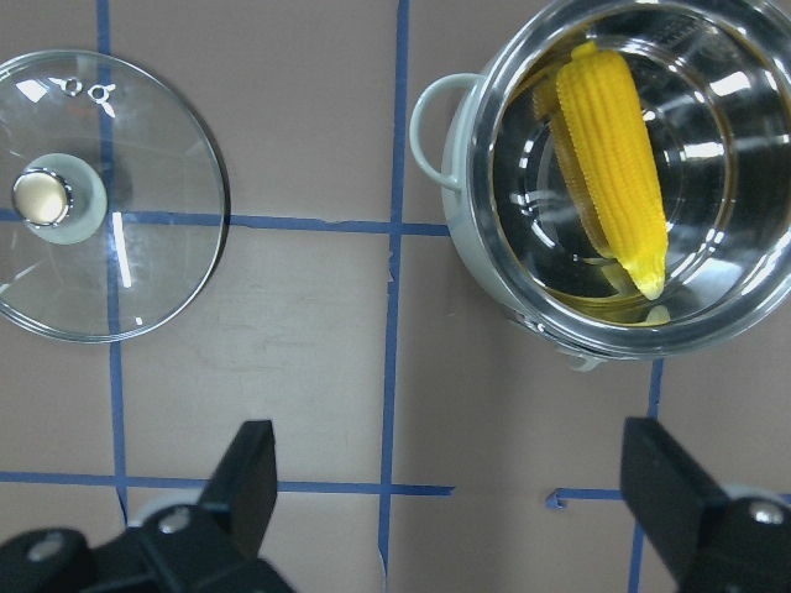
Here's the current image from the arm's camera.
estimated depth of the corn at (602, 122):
383 millimetres.
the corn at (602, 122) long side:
175 millimetres.
